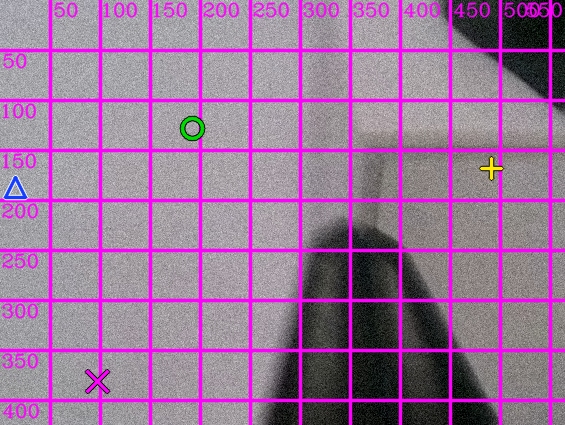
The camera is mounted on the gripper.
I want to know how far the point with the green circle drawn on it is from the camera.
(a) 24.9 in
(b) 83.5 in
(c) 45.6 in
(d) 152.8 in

(a)

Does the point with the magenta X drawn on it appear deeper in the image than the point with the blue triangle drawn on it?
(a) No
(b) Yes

(b)

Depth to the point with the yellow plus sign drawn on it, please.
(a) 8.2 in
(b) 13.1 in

(b)

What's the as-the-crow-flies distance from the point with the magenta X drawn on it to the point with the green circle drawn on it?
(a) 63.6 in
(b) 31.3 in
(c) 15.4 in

(c)

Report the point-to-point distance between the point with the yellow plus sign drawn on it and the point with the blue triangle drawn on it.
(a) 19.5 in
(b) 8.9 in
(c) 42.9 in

(a)

